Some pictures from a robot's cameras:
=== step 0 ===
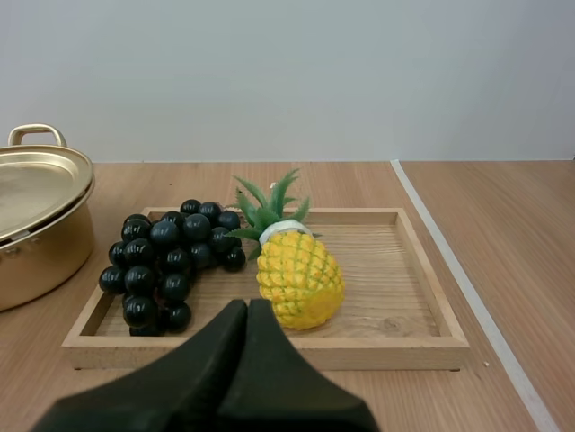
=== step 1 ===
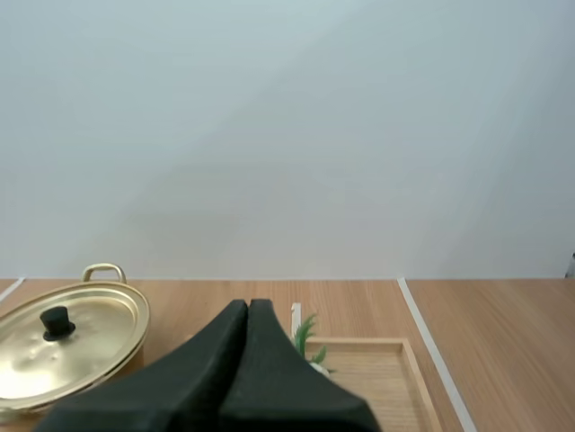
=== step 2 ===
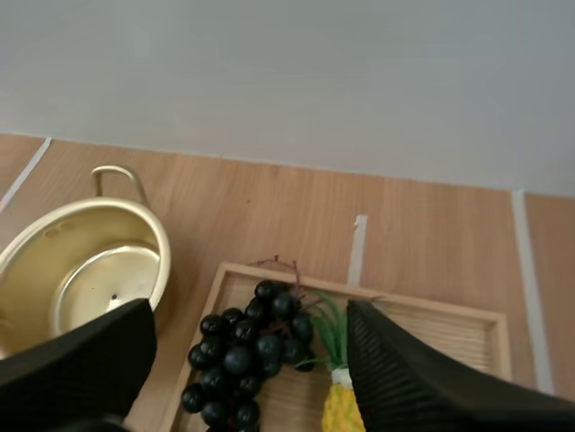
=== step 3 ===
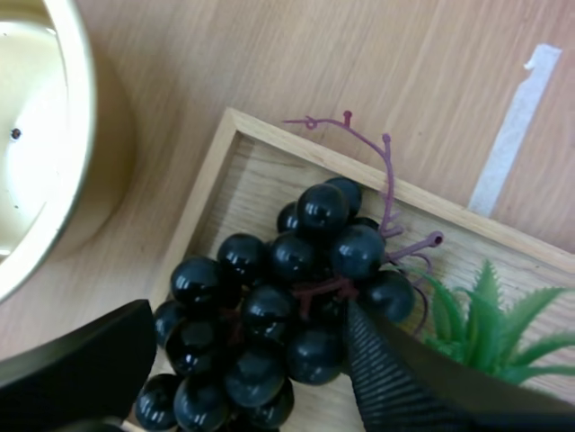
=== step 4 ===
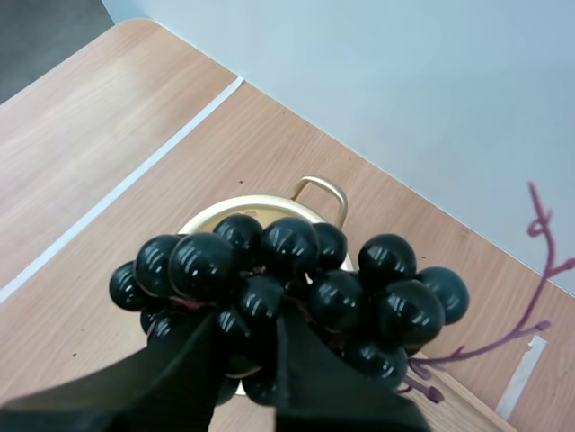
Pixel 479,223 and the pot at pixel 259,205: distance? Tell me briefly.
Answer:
The distance is about 9.3 inches.
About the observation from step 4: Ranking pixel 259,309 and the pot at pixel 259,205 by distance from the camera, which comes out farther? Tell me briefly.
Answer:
I'd go with the pot at pixel 259,205.
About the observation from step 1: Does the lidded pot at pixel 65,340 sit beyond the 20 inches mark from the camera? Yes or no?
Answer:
No.
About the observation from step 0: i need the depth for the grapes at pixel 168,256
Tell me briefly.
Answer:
Roughly 9.7 inches.
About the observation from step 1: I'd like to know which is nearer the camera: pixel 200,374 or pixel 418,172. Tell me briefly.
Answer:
The nearer one is pixel 200,374.
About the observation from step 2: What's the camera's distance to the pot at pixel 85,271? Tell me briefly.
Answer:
14.8 inches.
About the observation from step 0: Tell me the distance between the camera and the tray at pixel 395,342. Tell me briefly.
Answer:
Maybe 8.7 inches.
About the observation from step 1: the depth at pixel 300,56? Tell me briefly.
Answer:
I'd estimate 16.4 inches.
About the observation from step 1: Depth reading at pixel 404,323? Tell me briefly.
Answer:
It's 18.2 inches away.
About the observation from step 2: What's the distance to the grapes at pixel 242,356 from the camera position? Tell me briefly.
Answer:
Somewhere near 10.1 inches.
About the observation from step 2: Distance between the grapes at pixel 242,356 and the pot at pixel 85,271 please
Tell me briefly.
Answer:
approx 8.9 inches
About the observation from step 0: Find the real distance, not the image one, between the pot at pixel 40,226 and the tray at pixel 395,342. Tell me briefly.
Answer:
Somewhere around 10.2 inches.
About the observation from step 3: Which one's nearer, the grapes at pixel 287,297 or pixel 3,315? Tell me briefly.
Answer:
The closer one is the grapes at pixel 287,297.
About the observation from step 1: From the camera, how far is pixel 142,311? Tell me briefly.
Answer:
Roughly 14.8 inches.
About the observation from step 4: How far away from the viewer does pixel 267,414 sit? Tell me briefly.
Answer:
The depth is 12.4 inches.
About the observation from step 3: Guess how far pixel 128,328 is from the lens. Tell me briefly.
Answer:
Depth: 3.8 inches.
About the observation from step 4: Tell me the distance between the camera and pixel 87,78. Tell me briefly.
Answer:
I'd say 18.8 inches.
